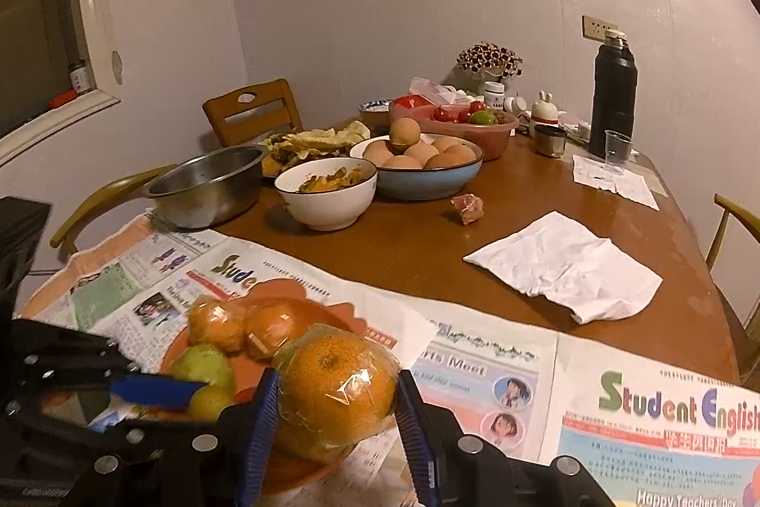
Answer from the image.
With the white napkin at pixel (554, 258) as reference, pick right or left: where is the white bowl at pixel (339, 208) in the image?
(A) left
(B) right
Answer: (A) left
Is the white bowl at pixel (339, 208) too wide for a 5 cm grip?
(A) No
(B) Yes
Answer: (B) Yes
